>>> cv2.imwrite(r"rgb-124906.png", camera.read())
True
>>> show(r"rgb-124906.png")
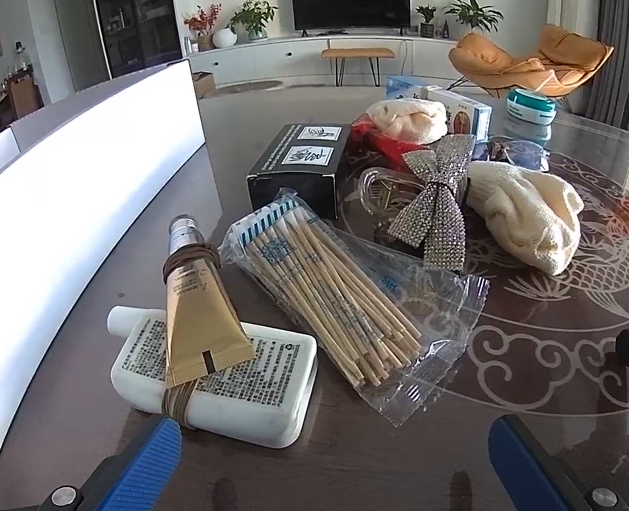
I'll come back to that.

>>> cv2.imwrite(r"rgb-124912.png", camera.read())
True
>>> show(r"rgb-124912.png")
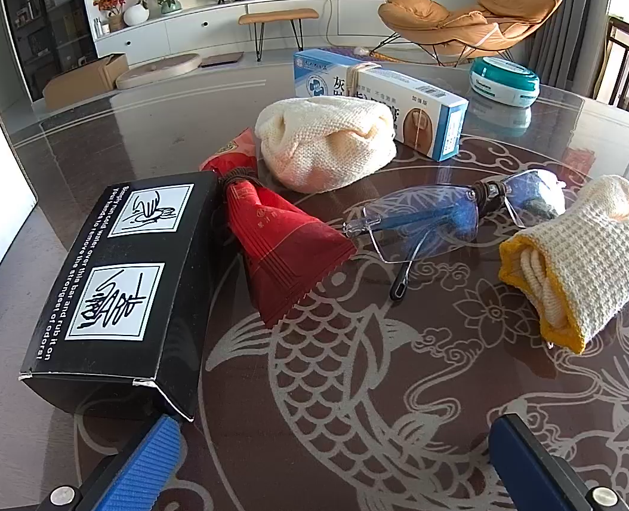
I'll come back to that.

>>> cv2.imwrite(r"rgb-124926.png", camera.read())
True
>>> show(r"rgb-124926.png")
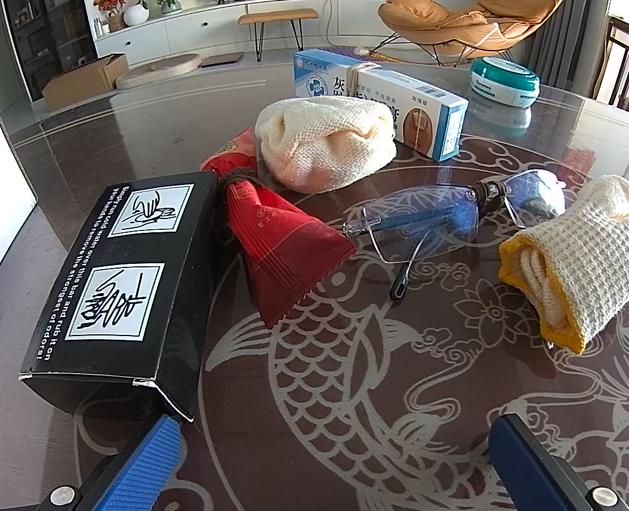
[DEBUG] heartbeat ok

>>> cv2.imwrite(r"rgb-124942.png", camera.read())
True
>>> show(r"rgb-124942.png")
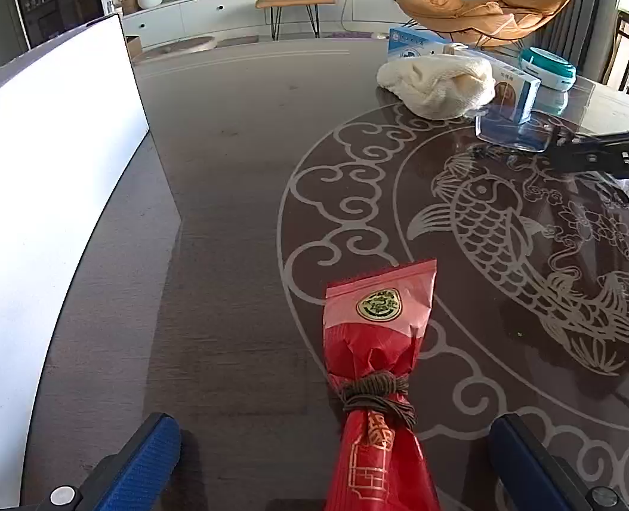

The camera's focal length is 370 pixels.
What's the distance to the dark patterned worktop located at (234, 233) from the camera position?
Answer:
17.7 cm
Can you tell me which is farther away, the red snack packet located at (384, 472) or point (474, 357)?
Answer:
Point (474, 357)
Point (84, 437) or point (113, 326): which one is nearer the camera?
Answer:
Point (84, 437)
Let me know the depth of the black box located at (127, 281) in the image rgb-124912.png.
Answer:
11.5 cm
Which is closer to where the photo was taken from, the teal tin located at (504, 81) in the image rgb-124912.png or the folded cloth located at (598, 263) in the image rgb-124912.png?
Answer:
The folded cloth
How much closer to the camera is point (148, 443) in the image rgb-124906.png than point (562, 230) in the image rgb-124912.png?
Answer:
4.3 cm
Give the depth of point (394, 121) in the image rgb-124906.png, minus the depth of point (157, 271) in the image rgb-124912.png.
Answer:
18.3 cm
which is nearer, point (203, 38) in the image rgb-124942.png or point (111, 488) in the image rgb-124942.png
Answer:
Point (111, 488) in the image rgb-124942.png
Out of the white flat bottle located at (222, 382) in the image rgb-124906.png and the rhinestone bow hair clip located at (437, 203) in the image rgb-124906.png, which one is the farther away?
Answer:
The rhinestone bow hair clip
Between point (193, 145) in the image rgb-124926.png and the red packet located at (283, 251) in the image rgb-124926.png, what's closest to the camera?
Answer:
The red packet located at (283, 251) in the image rgb-124926.png
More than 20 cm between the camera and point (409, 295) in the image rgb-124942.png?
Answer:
No
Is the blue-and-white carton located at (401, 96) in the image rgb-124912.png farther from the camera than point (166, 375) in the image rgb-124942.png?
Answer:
Yes
